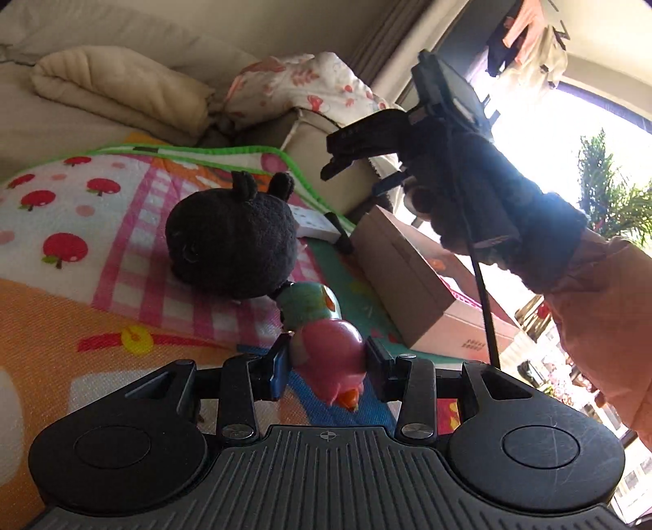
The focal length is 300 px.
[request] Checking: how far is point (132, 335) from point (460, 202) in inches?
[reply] 9.4 inches
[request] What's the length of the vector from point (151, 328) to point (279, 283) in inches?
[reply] 3.3 inches
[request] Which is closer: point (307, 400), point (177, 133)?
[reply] point (307, 400)
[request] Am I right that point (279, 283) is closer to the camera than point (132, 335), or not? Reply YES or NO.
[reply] NO
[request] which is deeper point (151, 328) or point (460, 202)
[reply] point (460, 202)
